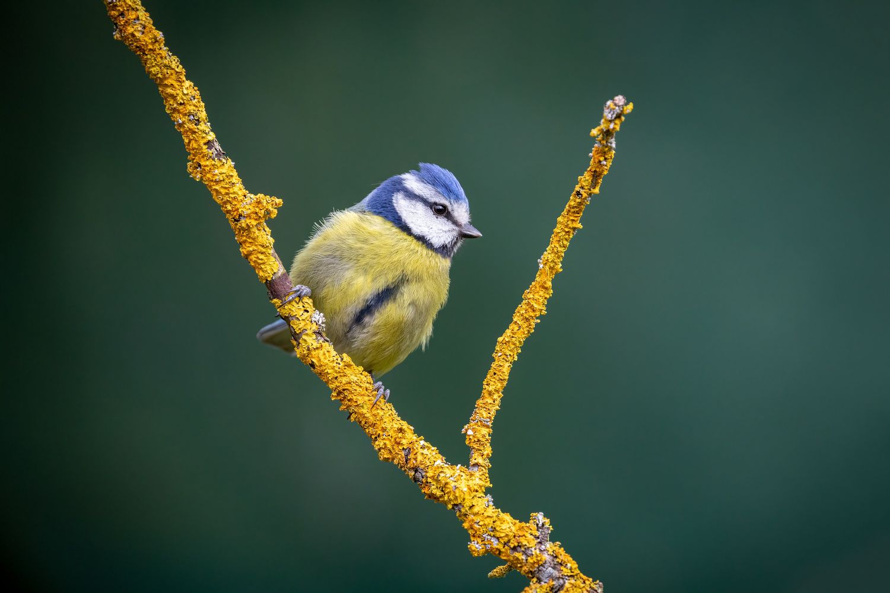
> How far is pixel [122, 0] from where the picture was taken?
26cm
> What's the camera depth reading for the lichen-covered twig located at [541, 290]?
27cm
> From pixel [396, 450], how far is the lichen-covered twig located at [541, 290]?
6cm
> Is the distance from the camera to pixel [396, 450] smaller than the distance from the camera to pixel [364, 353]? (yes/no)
Yes
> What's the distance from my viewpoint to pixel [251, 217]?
28cm
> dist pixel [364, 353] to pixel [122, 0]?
17cm
